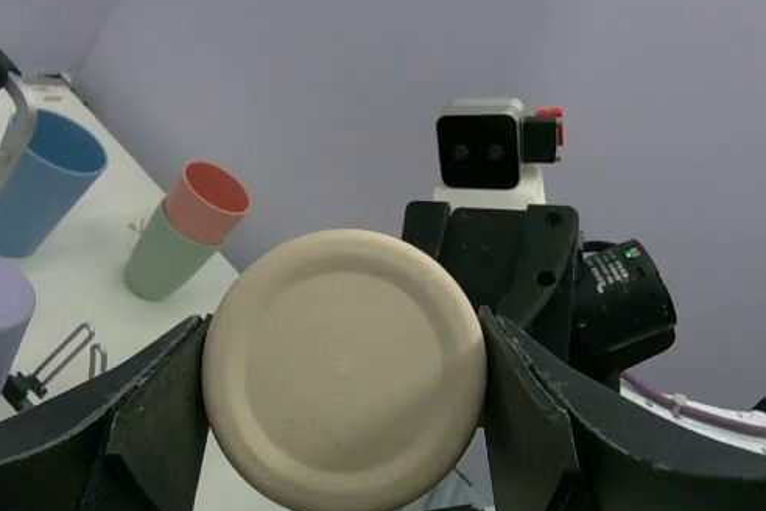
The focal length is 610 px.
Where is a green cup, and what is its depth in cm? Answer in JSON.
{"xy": [167, 259], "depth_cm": 63.3}
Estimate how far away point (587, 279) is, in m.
0.332
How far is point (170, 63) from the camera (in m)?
0.850
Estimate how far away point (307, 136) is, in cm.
80.3
